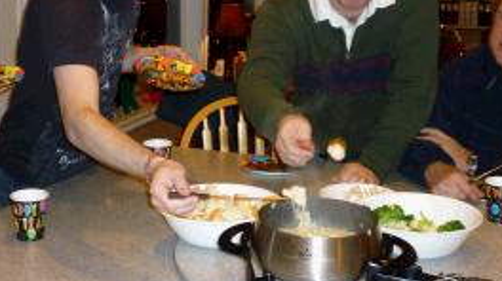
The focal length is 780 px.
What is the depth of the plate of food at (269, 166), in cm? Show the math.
Opposite edges: (242, 167), (289, 168)
Actual size ≈ 12.3 cm
Size in pixels = √((289 − 242)² + (168 − 167)²) = 47 px
Distance = focal length × actual size ÷ size in pixels = 780 × 12.3 ÷ 47 = 204.1 cm
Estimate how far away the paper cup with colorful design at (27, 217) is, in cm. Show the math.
Opposite edges: (29, 188), (29, 241)
Actual size ≈ 10.4 cm
Size in pixels = 241 − 188 = 53 px
Distance = focal length × actual size ÷ size in pixels = 780 × 10.4 ÷ 53 = 153.1 cm
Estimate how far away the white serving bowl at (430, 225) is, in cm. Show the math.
Opposite edges: (362, 201), (480, 225)
Actual size ≈ 24.2 cm
Size in pixels = √((480 − 362)² + (225 − 201)²) = 120 px
Distance = focal length × actual size ÷ size in pixels = 780 × 24.2 ÷ 120 = 157.3 cm
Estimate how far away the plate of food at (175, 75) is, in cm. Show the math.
Opposite edges: (135, 68), (207, 78)
Actual size ≈ 18.6 cm
Size in pixels = √((207 − 135)² + (78 − 68)²) = 73 px
Distance = focal length × actual size ÷ size in pixels = 780 × 18.6 ÷ 73 = 198.7 cm
